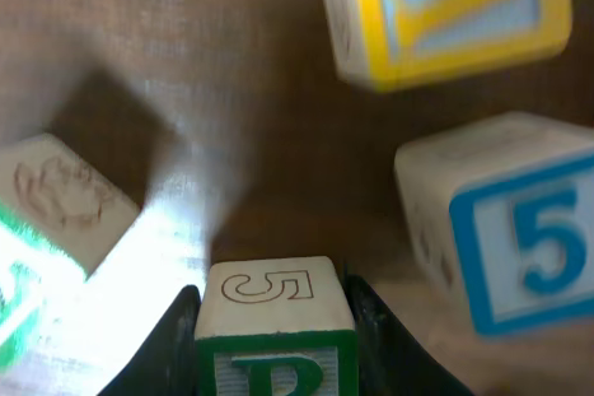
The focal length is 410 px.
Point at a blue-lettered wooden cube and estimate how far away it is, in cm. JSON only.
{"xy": [518, 183], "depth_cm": 6.6}
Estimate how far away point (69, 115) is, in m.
0.094
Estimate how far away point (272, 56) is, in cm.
9.0
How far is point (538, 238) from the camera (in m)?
0.068
